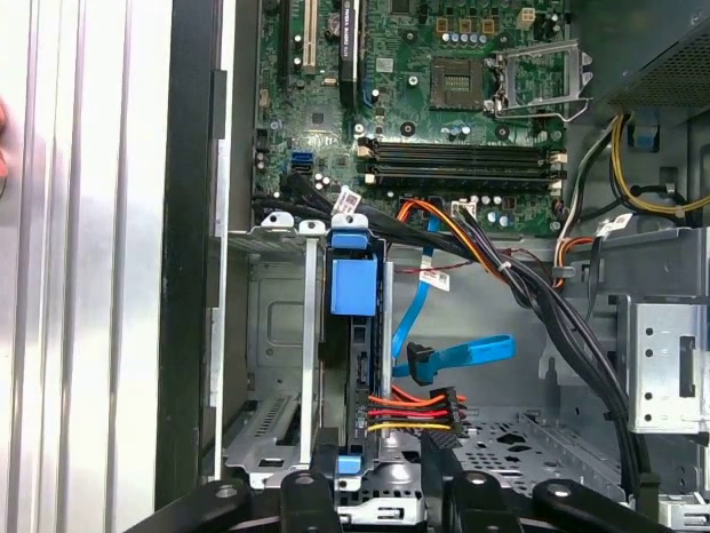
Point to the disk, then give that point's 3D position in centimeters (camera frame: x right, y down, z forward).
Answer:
(358, 372), at (0.2, 5.1, 21.9)

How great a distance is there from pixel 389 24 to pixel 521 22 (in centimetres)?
10.3

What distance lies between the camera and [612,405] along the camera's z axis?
0.240 metres

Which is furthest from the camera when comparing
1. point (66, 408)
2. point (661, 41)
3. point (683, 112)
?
point (66, 408)

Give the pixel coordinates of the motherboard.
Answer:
(447,109)

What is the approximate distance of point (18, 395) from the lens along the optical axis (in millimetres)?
366

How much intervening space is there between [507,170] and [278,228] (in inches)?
8.45

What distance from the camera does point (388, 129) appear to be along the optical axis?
1.180ft

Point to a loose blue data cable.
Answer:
(459, 355)

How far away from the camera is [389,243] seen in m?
0.304

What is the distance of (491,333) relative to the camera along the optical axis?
1.220ft

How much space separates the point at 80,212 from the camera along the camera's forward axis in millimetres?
374

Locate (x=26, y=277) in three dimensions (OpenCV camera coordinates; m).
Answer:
(-0.272, 0.009, 0.371)

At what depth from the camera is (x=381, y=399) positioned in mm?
214

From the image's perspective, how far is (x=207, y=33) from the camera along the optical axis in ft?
0.659

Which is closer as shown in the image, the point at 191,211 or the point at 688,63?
the point at 191,211

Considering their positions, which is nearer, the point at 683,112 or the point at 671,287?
the point at 671,287

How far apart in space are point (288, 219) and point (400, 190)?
6.26 inches

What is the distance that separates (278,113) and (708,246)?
29.2cm

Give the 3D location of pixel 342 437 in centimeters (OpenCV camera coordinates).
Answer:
(-0.6, 8.2, 21.7)
